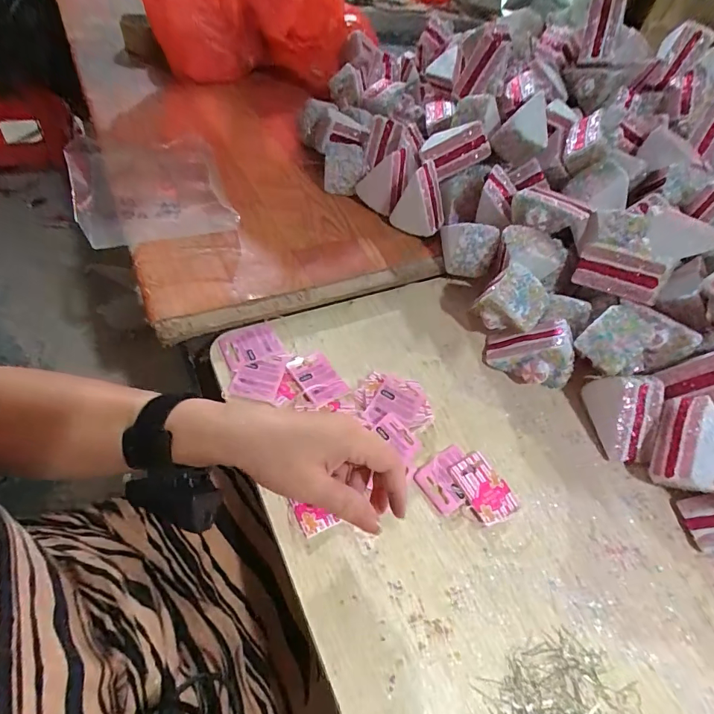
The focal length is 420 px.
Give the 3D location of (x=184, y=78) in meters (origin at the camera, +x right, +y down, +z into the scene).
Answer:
(-0.338, -0.546, 0.825)

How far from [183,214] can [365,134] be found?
11.64 inches

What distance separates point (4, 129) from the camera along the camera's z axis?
1779 mm

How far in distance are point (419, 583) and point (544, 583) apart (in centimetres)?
10.9

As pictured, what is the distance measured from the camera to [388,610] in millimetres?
328

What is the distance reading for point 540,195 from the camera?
1.661 feet

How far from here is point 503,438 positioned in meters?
0.426

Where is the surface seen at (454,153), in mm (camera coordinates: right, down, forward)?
(131, -274, 567)

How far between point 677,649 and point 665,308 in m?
0.329

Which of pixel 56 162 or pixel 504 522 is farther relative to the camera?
pixel 56 162

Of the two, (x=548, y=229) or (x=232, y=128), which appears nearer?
(x=548, y=229)

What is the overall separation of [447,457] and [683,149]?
20.47 inches

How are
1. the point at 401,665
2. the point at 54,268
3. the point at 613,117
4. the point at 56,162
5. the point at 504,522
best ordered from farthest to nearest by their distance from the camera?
the point at 56,162, the point at 54,268, the point at 613,117, the point at 504,522, the point at 401,665

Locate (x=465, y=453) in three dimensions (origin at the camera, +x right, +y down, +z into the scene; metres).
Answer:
(0.106, 0.094, 0.411)

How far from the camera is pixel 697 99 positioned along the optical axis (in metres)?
0.601

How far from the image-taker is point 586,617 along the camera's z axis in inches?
13.58

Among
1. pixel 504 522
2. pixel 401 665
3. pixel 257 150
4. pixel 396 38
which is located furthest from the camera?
pixel 396 38

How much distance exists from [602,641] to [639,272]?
1.174 feet

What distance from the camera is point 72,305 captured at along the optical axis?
1519 mm

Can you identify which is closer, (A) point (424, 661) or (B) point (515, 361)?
(A) point (424, 661)

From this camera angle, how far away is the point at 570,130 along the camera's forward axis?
1.890 feet

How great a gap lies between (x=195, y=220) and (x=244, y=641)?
0.493 m

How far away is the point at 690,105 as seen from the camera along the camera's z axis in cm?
61.5
